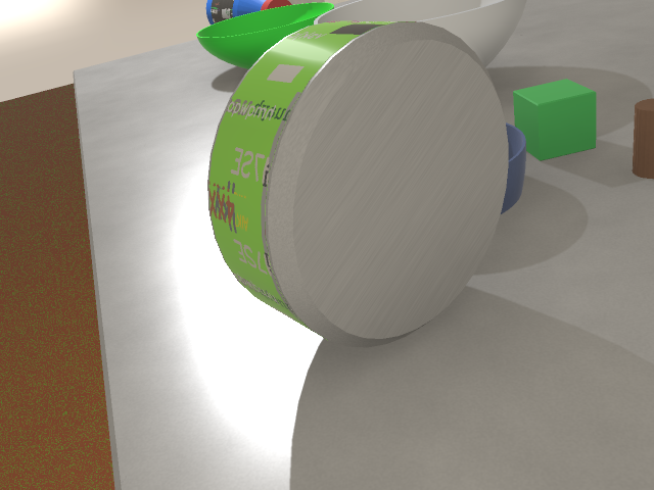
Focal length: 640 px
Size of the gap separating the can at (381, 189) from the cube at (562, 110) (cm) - 7.4 cm
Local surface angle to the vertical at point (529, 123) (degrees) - 0 deg
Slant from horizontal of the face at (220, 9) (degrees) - 73 deg
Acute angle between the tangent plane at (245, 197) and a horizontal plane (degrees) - 70 deg
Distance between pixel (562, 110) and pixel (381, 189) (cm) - 14.2 cm
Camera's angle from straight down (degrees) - 62 deg
